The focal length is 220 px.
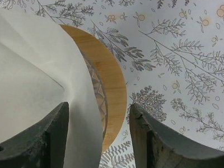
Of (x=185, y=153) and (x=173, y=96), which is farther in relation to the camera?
(x=173, y=96)

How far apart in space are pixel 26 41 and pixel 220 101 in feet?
0.937

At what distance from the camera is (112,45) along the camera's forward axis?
314 mm

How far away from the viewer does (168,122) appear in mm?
320

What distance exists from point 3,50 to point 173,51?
0.242 m

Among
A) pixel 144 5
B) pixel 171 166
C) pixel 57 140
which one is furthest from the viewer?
pixel 144 5

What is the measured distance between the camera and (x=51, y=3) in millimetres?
312

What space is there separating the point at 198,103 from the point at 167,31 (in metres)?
0.111

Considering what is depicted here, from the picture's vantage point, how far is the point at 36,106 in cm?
15.4

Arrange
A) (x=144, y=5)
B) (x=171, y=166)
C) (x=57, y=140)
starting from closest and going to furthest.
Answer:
(x=171, y=166) → (x=57, y=140) → (x=144, y=5)

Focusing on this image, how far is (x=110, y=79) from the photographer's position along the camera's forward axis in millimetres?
173

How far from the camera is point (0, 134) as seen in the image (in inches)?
5.70

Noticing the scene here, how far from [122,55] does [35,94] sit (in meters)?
0.184

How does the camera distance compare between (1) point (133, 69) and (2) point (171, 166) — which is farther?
(1) point (133, 69)

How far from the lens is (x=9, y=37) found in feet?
0.376

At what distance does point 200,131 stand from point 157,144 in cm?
26.6

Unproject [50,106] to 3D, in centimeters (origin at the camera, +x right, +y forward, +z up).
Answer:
(-4.5, 15.7, -1.6)

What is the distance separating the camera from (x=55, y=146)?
10.3cm

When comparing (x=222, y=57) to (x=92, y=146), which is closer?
(x=92, y=146)

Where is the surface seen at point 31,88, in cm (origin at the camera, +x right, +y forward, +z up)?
(-5.5, 14.8, -0.3)

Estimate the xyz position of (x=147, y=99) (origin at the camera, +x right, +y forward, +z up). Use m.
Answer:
(0.051, 0.318, -0.023)

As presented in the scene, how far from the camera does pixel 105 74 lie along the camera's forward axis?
173 mm

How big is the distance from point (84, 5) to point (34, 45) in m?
0.212
